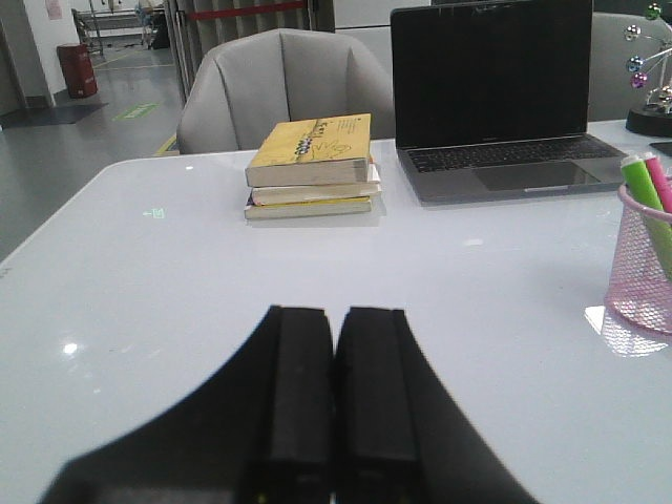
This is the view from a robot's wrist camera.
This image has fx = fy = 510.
Which is the more faraway one, the spot at <445, 51> or the spot at <624, 221>?
The spot at <445, 51>

Which is the more faraway one, the spot at <189, 207> or the spot at <533, 54>?
The spot at <533, 54>

Which is the more faraway one, the spot at <532, 371> or the spot at <200, 253>?
The spot at <200, 253>

Along the viewing direction, how far away is the spot at <455, 416>, in meters? Roughly is fine.
0.08 m

Can you estimate how far the spot at <455, 416> is from the spot at <533, 54>, in meters? Roughly is fine.
0.81 m

Estimate how far the spot at <189, 207> lies from the spot at <532, 371> in the physical scene. Use meters. Roughly is fine.
0.48 m

